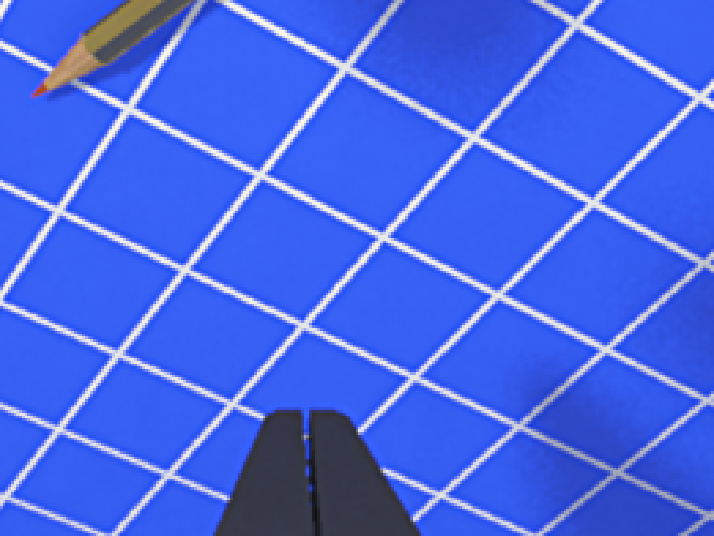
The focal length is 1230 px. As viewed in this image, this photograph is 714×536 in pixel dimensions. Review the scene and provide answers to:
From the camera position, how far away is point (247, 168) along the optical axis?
226 mm

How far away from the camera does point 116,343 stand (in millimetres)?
254

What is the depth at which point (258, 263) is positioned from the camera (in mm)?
241

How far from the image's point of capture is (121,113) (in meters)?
0.216
